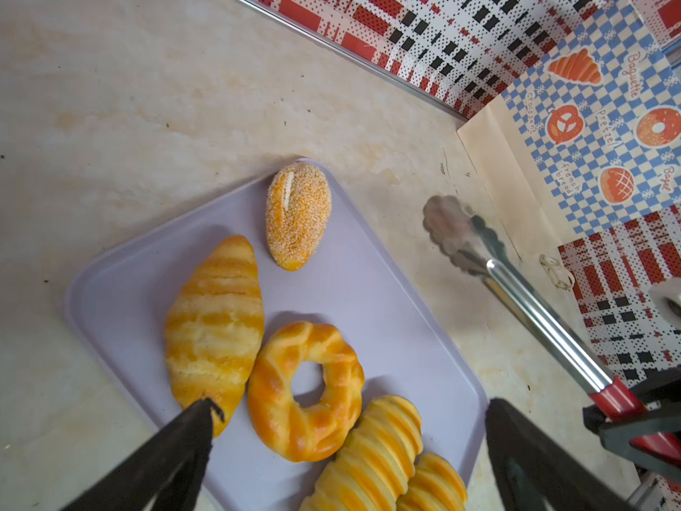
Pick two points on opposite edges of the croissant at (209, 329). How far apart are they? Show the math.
Physical span ≈ 6.7 cm
Endpoints: (168, 314), (259, 347)
Span in the image = √((259 − 168)² + (347 − 314)²) = 97 px
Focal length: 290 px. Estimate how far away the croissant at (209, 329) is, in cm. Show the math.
Distance = focal length × physical span ÷ span in the image = 290 × 6.7 ÷ 97 = 20.0 cm
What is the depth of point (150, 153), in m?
0.26
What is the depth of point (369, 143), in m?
0.43
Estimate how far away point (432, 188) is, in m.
0.48
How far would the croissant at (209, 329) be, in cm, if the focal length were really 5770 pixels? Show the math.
Distance = focal length × physical span ÷ span in the image = 5770 × 6.7 ÷ 97 = 398.5 cm
